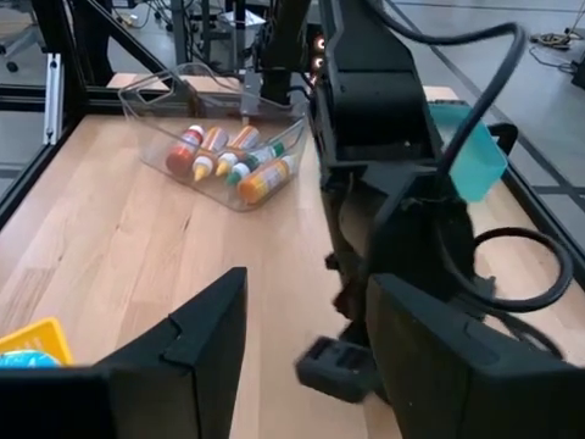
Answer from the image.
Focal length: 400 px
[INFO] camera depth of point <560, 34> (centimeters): 387.1
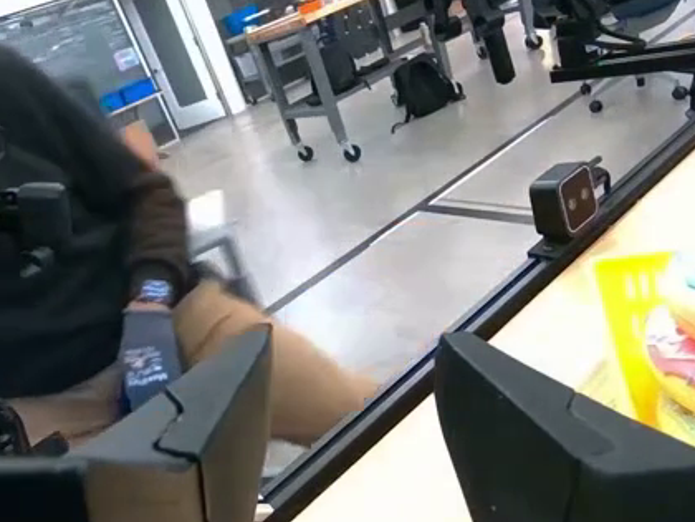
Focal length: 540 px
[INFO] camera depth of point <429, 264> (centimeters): 221.6
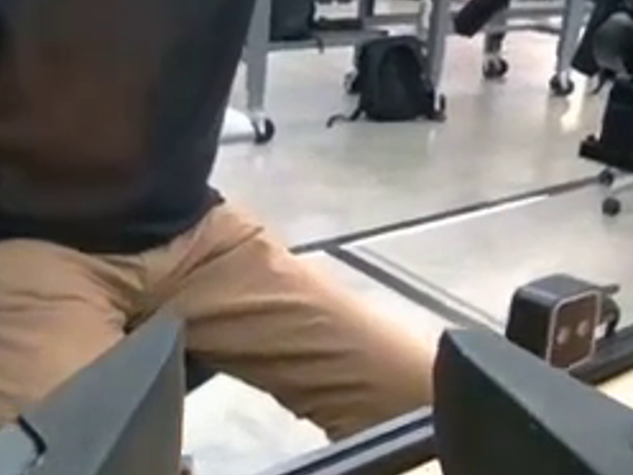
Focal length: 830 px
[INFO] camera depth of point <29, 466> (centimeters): 6.4
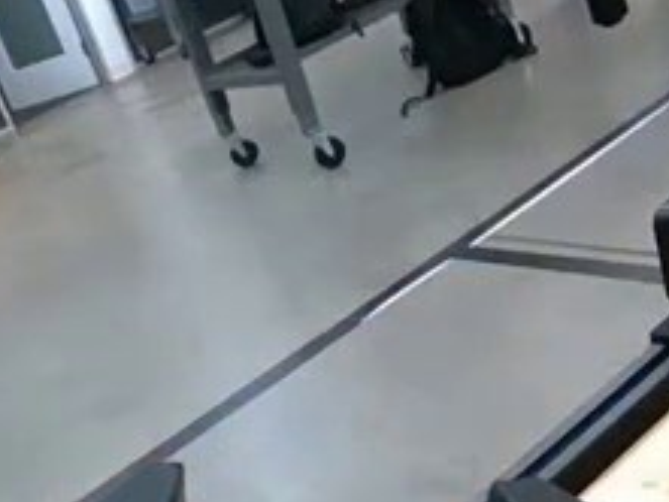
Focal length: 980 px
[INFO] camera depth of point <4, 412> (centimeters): 270.6
